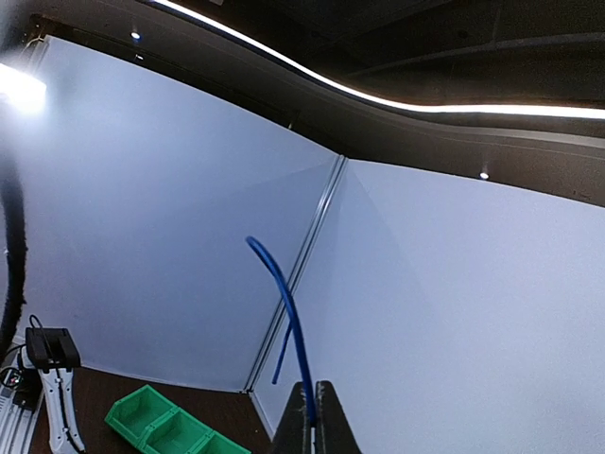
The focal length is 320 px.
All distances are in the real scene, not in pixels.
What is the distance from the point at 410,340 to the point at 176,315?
2.388ft

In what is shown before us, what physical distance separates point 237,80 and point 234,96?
1.203 ft

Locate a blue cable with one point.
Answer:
[293,322]

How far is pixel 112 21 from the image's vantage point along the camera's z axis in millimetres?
2688

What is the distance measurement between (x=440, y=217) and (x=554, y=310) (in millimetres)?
338

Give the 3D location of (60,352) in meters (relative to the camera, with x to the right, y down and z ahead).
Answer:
(-0.455, 0.234, 0.436)

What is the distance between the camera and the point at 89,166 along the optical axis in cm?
74.2

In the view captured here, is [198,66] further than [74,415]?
Yes

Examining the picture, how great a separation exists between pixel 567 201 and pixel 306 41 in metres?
3.32

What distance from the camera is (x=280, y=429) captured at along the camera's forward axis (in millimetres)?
65

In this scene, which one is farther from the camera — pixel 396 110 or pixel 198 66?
pixel 198 66

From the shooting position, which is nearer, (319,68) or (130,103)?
(130,103)

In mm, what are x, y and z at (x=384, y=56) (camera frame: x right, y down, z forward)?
(770, -1687, 2849)

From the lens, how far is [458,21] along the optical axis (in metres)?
2.01

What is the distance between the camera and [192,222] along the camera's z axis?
3.013ft

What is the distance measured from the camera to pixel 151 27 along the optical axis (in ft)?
9.26

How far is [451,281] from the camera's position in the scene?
23.98 inches

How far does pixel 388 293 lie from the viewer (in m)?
0.75
